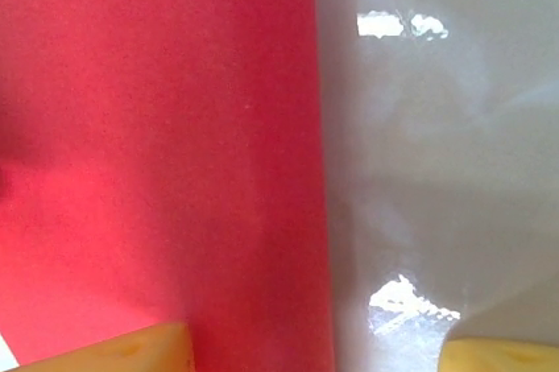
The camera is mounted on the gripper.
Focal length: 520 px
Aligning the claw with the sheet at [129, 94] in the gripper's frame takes 0.031 m left and 0.046 m up.
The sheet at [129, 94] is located 0.056 m from the end effector's fingertips.
